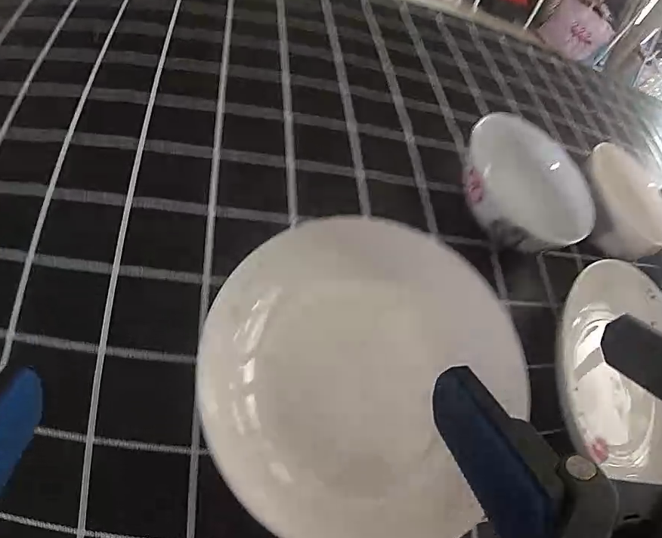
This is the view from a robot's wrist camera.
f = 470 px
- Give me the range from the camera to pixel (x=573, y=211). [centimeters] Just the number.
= 32.3
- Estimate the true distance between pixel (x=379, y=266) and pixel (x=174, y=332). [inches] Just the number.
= 4.5
